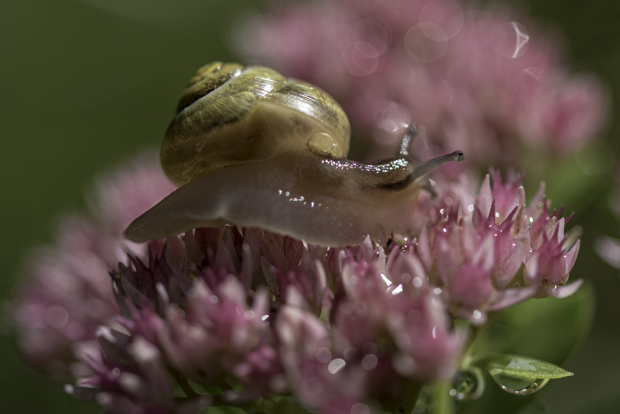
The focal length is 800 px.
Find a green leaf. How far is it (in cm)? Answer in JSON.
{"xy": [538, 327], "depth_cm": 7.6}
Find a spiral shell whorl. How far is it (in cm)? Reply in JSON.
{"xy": [248, 122], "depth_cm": 6.7}
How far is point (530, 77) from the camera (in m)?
0.10
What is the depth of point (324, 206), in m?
0.07
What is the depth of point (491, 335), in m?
0.08
